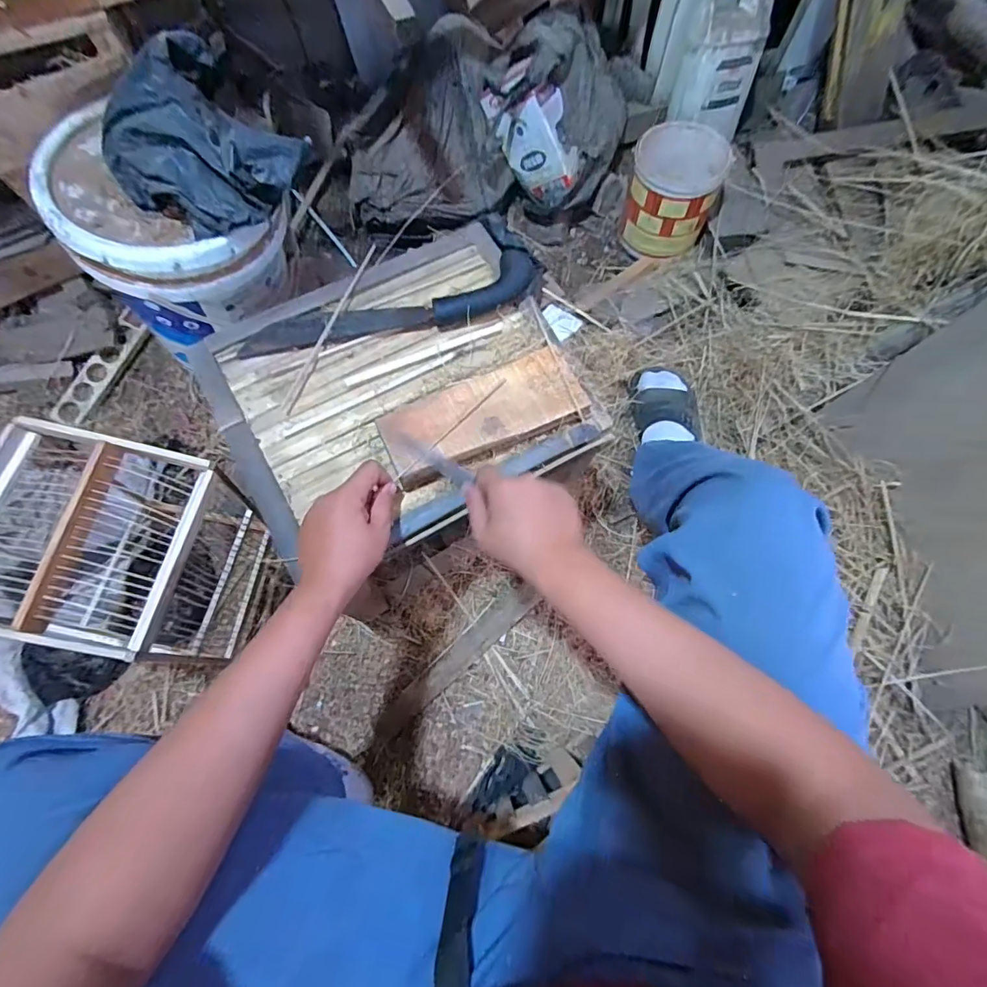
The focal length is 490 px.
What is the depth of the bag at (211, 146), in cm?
63.6
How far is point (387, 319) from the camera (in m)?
0.586
